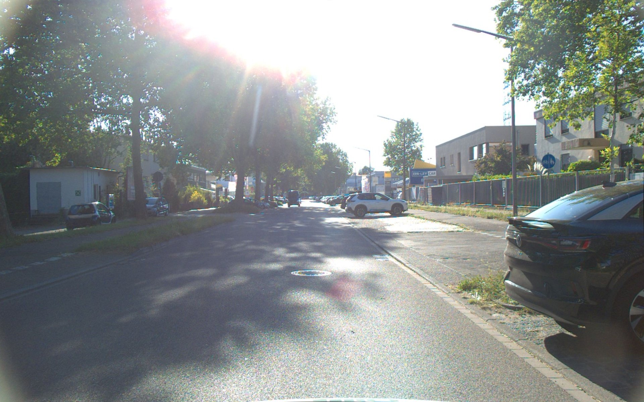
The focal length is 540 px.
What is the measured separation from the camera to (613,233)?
522cm

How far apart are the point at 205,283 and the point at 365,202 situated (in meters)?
30.2

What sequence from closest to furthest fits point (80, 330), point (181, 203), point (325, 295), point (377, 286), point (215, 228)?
point (80, 330)
point (325, 295)
point (377, 286)
point (215, 228)
point (181, 203)

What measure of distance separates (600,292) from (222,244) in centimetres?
1484

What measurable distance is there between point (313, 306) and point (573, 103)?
22.4 meters

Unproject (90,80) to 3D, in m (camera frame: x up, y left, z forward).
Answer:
(6.01, 12.71, 29.01)

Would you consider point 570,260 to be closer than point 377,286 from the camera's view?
Yes

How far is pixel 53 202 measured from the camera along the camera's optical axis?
39.4 meters

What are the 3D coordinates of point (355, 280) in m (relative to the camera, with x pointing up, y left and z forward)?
(-1.51, -0.54, 10.40)

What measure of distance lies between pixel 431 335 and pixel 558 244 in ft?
5.95

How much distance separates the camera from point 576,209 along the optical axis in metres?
5.41

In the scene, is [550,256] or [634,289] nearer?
[634,289]

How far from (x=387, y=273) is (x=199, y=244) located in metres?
9.88

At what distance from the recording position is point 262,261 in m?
13.5

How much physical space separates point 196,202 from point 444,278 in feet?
211

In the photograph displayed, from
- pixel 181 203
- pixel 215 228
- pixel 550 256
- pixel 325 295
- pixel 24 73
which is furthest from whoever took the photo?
pixel 181 203

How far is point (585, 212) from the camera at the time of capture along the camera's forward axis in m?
5.45

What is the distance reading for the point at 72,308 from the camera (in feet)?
26.5

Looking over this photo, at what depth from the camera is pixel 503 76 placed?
24.2 m

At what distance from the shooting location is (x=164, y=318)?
280 inches

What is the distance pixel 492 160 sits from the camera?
44616mm

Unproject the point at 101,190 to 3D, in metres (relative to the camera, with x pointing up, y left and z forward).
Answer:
(0.56, 18.03, 43.34)

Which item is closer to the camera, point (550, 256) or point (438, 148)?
point (550, 256)
